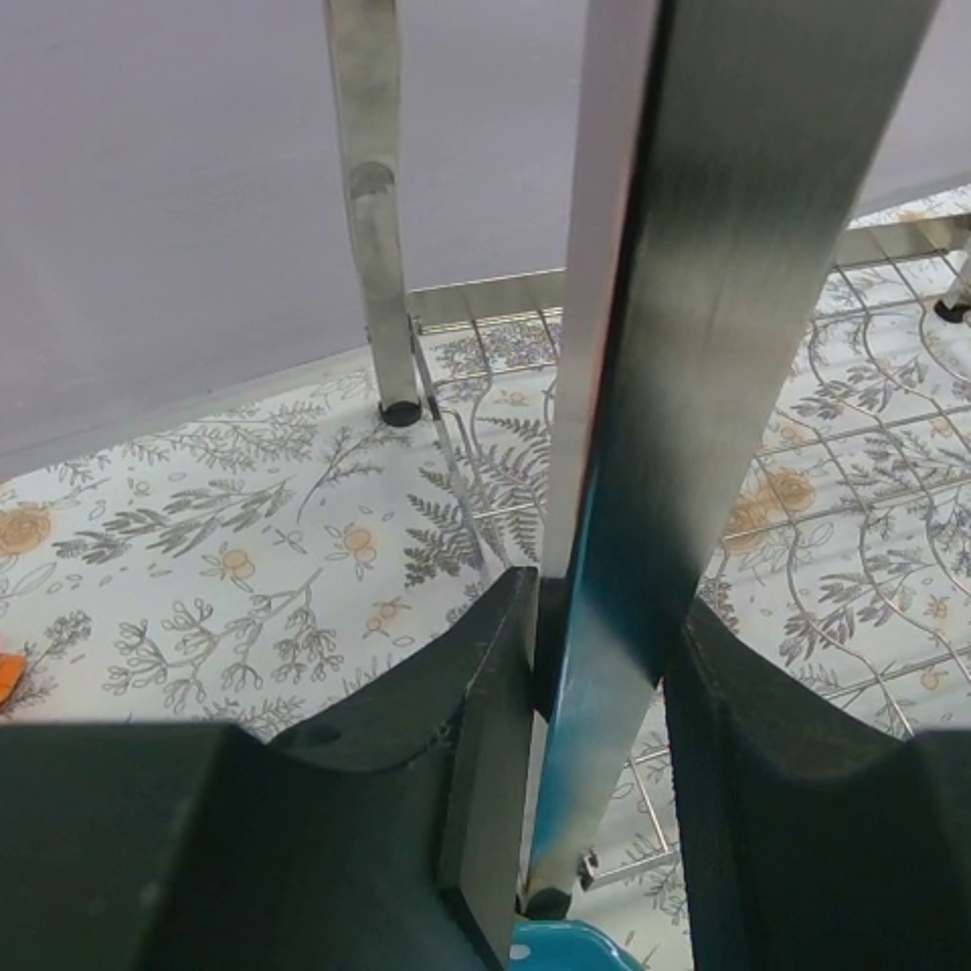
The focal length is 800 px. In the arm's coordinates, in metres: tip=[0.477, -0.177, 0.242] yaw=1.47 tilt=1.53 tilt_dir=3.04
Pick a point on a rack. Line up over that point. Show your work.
Rack: at (670, 387)
Going straight down, the gripper lands at: (532, 861)
Offset right in the picture ≈ -0.003 m
Offset up in the picture ≈ -0.028 m, after correcting for the viewing angle (in raw pixels, the point is above the landing spot)
Picture right, in the arm's axes = (cos(yaw), sin(yaw)) = (cos(1.47), sin(1.47)) = (0.101, 0.995)
Picture up, in the arm's axes = (-sin(yaw), cos(yaw)) = (-0.995, 0.101)
Move = offset right * picture right + offset up * picture up = -0.003 * (0.101, 0.995) + (-0.028) * (-0.995, 0.101) = (0.028, -0.006) m
Target = tip + move = (0.477, -0.177) + (0.028, -0.006) = (0.505, -0.183) m
Length of the move = sqrt(0.028^2 + (-0.006)^2) = 0.029 m
Already lined up (within 0.02 m)? 0.029 >= 0.02, so no
